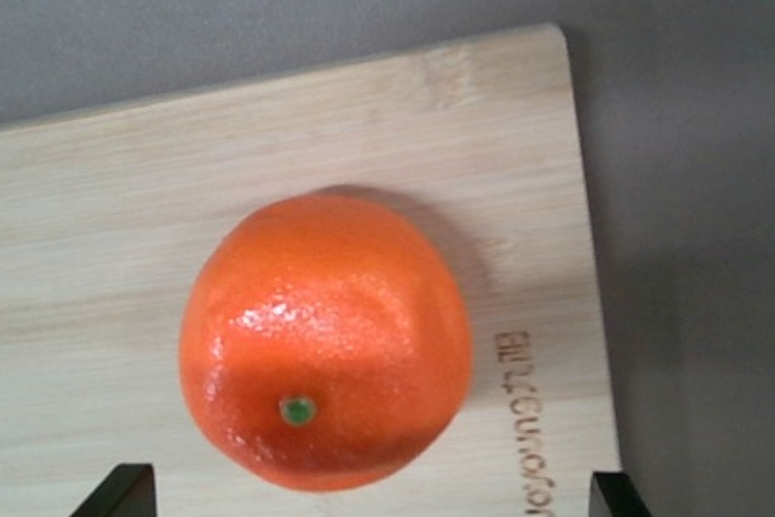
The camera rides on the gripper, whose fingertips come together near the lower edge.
(1) What lateral and vertical jog brings the TCP onto the line toward the bamboo cutting board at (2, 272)? Answer in a sentence.
Solution: Move the gripper 12.5 centimetres to the left and 4.3 centimetres up.
(2) Give the along-axis distance from the fingertip plane to the bamboo cutting board. Tell me briefly.
Solution: 7.7 centimetres more.
(3) To center the gripper on the orange, go left or right? Answer in a sentence.
Solution: It's left for the orange.
